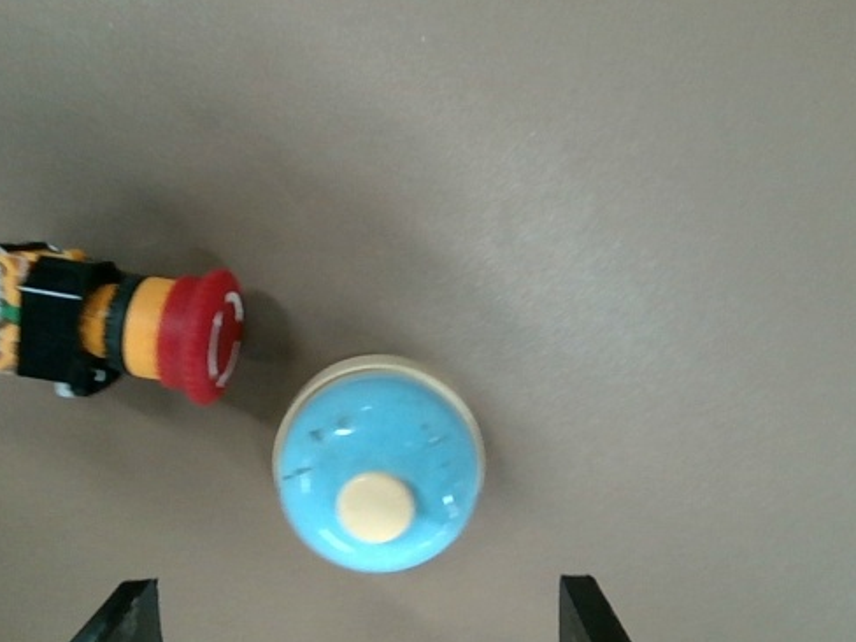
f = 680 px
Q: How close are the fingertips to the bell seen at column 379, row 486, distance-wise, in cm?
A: 2.8cm
